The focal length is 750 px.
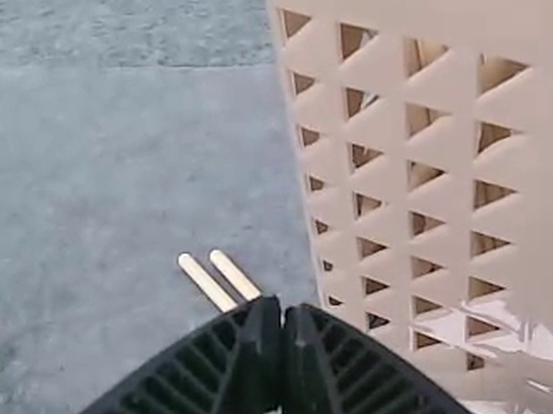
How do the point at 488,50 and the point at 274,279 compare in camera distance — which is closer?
the point at 488,50

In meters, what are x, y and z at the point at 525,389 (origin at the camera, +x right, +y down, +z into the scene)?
(0.064, 0.047, 0.191)

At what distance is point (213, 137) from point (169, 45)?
89 mm

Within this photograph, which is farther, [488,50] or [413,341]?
[413,341]

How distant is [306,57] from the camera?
0.515 ft

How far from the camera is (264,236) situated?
0.990ft

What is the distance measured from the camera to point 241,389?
0.113m

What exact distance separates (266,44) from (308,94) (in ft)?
0.802

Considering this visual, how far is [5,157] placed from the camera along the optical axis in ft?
1.206

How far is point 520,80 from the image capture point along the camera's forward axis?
0.422ft

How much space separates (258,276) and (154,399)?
0.186 metres

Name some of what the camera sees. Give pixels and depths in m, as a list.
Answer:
- basket (460, 104): 0.140 m

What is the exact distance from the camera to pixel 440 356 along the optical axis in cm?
20.5

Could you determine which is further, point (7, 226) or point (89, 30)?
point (89, 30)

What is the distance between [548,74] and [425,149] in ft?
0.115

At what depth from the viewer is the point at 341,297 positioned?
0.699 feet

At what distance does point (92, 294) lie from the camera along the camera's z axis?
0.297m

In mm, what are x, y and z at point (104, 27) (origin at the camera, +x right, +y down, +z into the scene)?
(-99, -104, 441)
